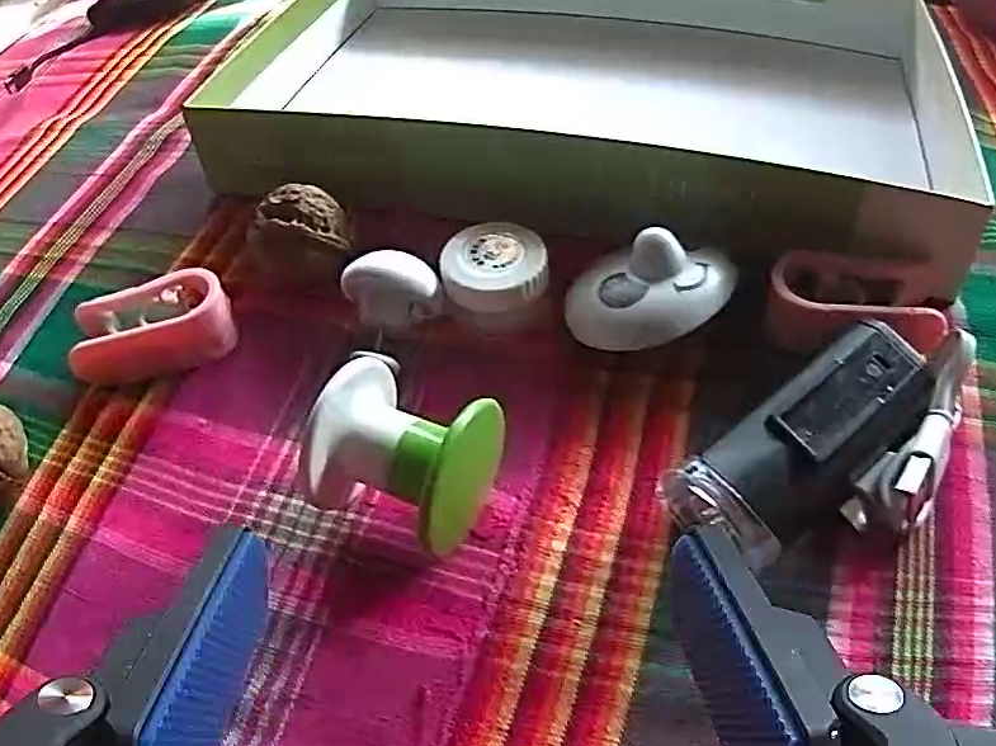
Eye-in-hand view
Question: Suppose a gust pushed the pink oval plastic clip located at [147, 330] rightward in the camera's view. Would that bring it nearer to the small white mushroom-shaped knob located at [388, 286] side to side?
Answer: yes

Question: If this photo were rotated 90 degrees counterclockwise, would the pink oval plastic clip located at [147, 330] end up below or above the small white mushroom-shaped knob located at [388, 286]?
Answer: below

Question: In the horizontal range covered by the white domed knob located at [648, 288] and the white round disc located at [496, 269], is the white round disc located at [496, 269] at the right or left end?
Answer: left

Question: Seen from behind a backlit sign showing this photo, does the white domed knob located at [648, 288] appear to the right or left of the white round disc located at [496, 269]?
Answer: left

